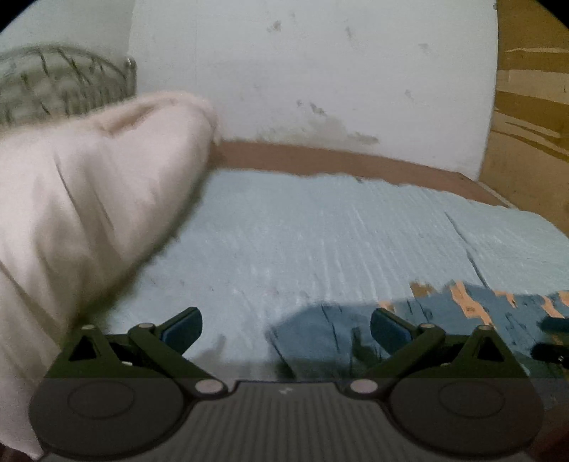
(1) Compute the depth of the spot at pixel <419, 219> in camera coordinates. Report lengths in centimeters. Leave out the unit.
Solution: 53.3
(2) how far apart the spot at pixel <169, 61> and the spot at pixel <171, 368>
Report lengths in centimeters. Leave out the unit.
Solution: 177.4
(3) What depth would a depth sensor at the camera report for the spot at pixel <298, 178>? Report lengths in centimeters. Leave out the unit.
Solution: 68.8
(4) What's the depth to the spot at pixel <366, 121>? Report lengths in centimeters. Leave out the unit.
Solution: 132.9
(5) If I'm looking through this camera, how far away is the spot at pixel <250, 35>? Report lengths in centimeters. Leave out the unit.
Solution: 111.6
